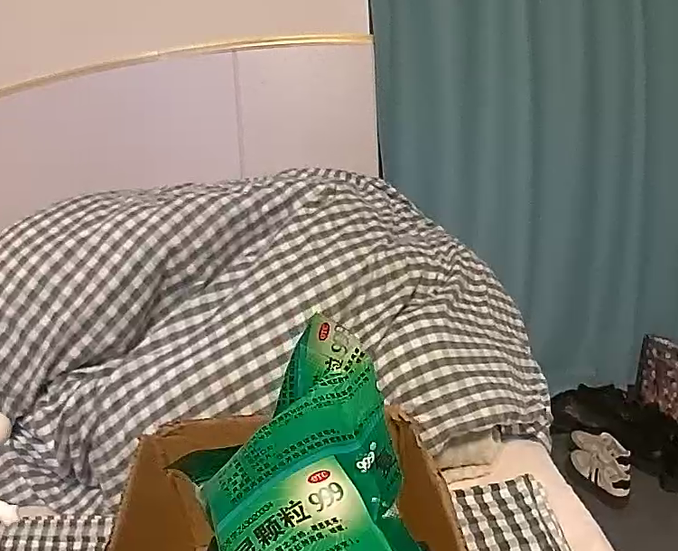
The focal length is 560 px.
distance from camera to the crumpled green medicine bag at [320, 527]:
8.1 centimeters
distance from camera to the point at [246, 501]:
9.0 centimeters
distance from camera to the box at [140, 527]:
36.0 centimeters
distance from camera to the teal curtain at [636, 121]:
143.9 centimeters
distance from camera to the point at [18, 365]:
52.0 centimeters
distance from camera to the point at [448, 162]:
143.3 centimeters
